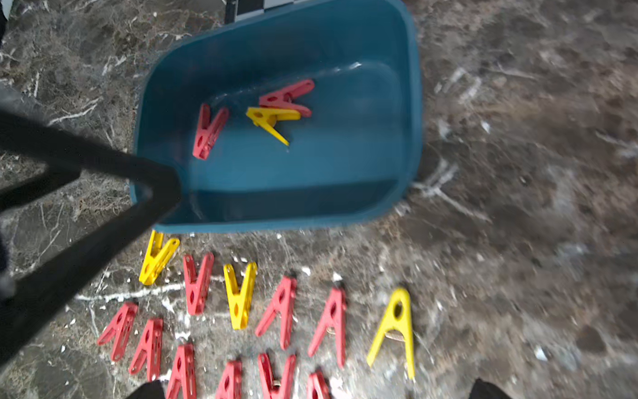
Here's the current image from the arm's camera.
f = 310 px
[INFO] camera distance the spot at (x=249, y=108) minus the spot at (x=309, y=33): 4.4 cm.
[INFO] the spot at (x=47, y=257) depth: 38.4 cm.
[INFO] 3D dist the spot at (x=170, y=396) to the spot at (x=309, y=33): 33.5 cm.
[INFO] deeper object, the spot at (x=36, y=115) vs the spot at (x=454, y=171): The spot at (x=36, y=115).
